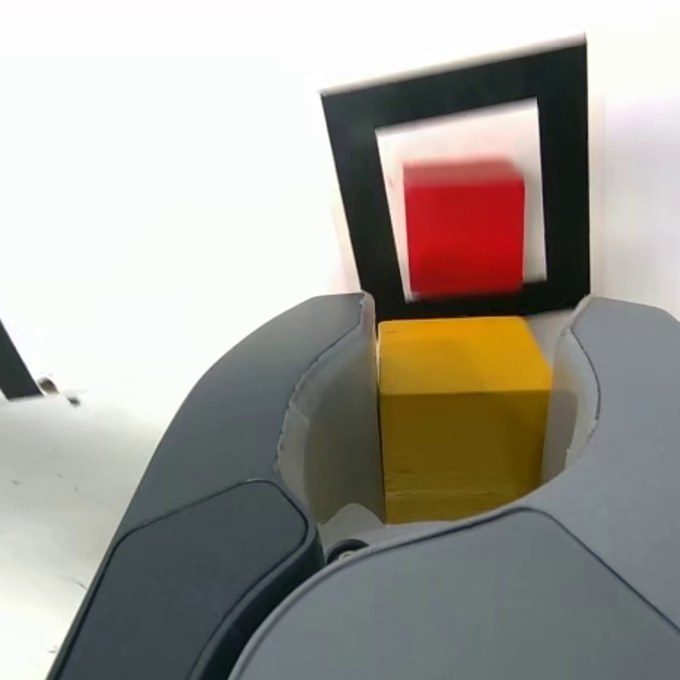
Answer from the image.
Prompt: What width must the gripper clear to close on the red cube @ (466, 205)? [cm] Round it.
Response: Close to 4 centimeters.

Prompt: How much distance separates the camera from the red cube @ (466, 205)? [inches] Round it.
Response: It's roughly 8 inches from the lens.

